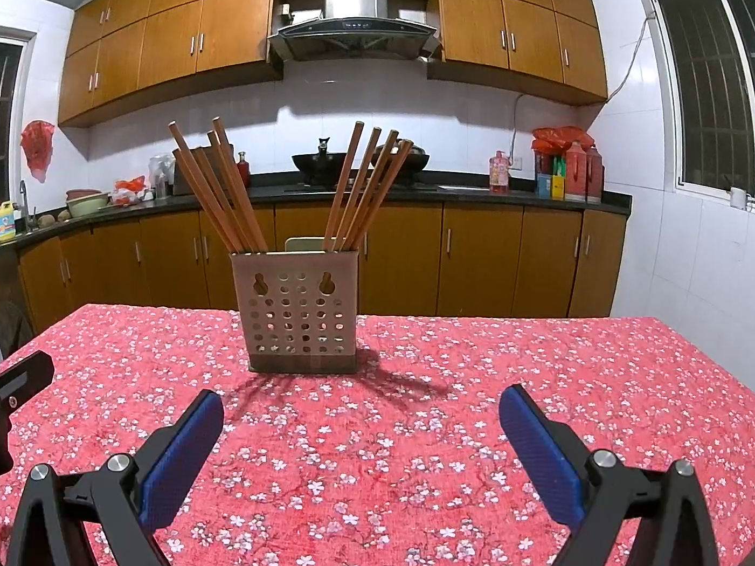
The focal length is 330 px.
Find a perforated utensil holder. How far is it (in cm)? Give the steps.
Pixel: (295, 298)
Endpoints: (240, 312), (356, 312)
Size in pixels = 356 − 240 = 116 px
Actual size ≈ 12.7 cm
Distance = focal length × actual size ÷ size in pixels = 330 × 12.7 ÷ 116 = 36.1 cm
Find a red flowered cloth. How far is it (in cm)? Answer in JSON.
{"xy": [369, 505], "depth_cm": 20.9}
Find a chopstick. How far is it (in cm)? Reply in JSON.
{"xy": [349, 213], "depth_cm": 30.0}
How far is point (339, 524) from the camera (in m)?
0.19
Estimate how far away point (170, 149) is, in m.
1.81
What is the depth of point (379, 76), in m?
1.72
